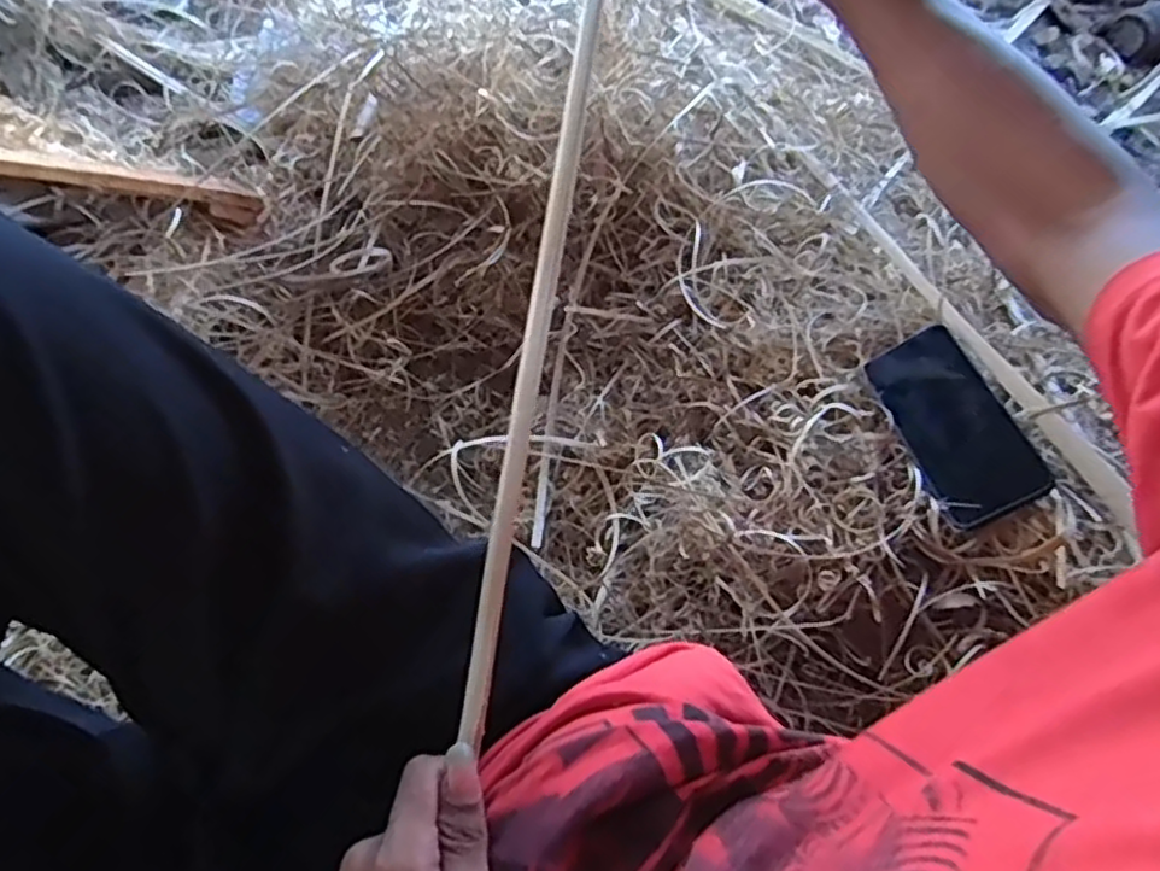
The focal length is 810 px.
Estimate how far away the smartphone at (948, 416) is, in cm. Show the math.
Edge pixels: (891, 348), (1011, 511)
Real size across the line of sight ≈ 16.6 cm
Apparent size = sqrt((1011 - 891)^2 + (511 - 348)^2) = 202 px
Distance = focal length * real size / apparent size = 810 * 16.6 / 202 = 66.6 cm
